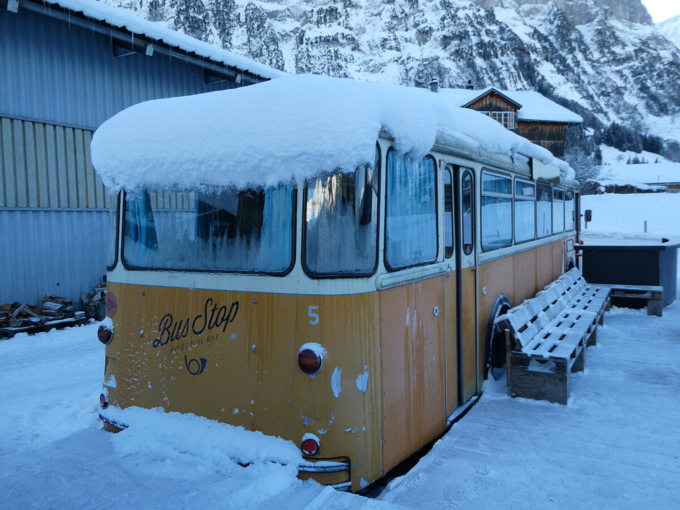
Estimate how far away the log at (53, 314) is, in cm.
881.2
